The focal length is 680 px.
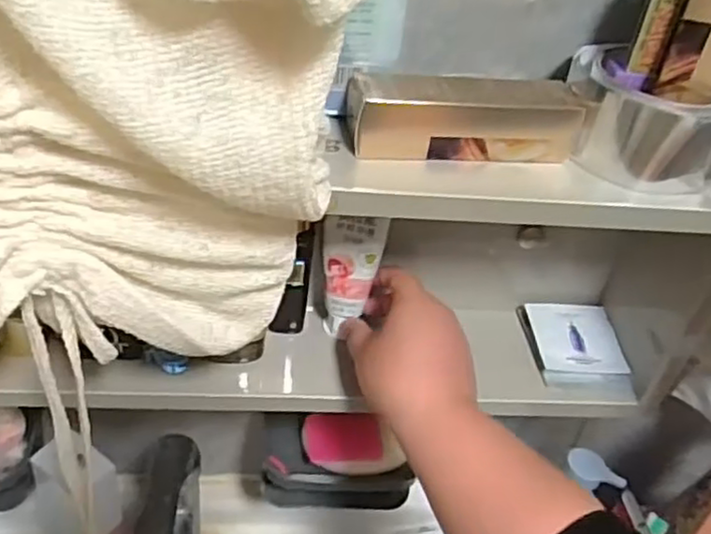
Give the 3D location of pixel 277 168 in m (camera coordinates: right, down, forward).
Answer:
(-0.030, -0.038, 0.259)

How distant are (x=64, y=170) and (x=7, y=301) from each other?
72 mm

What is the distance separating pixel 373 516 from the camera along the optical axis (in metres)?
0.691

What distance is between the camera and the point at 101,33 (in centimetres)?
22.8

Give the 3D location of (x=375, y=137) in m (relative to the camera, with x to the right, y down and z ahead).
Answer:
(0.011, -0.070, 0.369)

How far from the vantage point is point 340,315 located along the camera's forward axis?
48.5 cm

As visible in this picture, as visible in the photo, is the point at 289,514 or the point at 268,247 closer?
the point at 268,247

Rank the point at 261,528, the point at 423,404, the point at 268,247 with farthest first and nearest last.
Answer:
1. the point at 261,528
2. the point at 423,404
3. the point at 268,247

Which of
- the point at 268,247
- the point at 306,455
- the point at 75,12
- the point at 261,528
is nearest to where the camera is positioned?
the point at 75,12

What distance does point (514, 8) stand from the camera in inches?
16.29

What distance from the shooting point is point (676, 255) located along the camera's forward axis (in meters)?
0.490

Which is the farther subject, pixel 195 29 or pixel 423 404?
pixel 423 404

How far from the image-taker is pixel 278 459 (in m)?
0.543

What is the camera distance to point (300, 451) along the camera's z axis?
0.556 m

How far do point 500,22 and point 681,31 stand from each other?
0.100 meters

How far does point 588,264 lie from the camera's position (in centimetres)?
54.3

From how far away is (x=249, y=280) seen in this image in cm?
34.3

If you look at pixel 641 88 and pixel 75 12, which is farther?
pixel 641 88

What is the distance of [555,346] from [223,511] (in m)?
0.377

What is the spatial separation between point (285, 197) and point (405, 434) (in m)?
0.174

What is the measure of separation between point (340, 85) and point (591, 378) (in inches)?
11.13

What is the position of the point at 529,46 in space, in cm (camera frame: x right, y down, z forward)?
(10.7, -13.6, 42.6)

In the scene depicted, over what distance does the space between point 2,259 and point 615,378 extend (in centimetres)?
41.0
